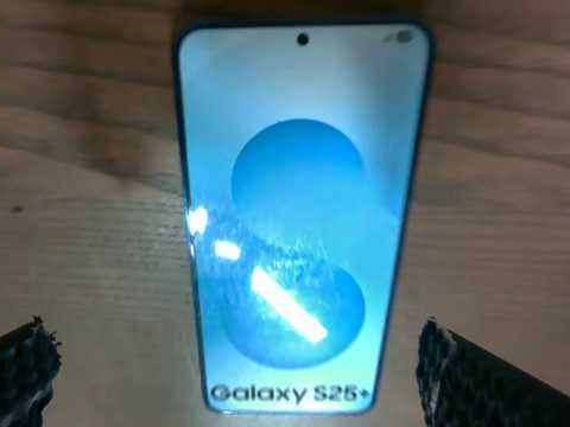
For the fingertips to be even with the phone located at (302, 90), the arm must advance 5 centimetres.
To center the phone located at (302, 90) on the tool axis, the gripper moves 2 centimetres to the right and 5 centimetres up.
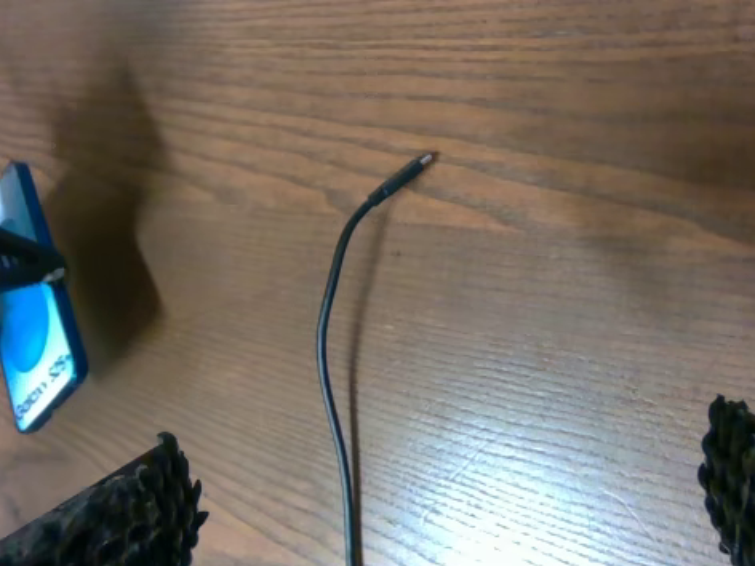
For the fingertips to be even with the phone located at (42, 354), the arm must advance 16 centimetres.
